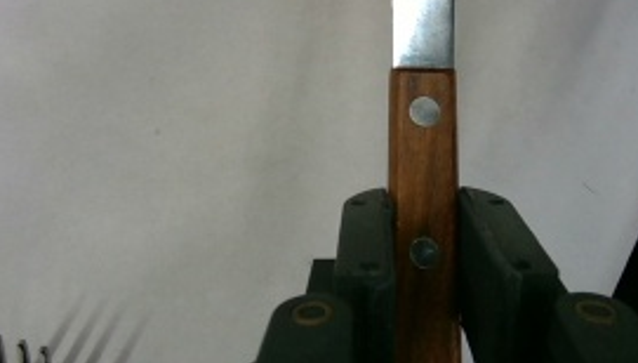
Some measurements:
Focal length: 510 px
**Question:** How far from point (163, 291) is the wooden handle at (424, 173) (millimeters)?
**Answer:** Around 91 millimeters.

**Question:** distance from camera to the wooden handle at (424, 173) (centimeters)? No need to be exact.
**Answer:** Around 9 centimeters.

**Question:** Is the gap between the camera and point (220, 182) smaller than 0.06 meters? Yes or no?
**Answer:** No.

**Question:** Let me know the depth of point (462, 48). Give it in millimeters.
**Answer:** Around 156 millimeters.

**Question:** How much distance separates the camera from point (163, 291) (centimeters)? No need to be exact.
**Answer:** Around 15 centimeters.

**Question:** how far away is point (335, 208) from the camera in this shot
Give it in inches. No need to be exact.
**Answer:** Around 6 inches.

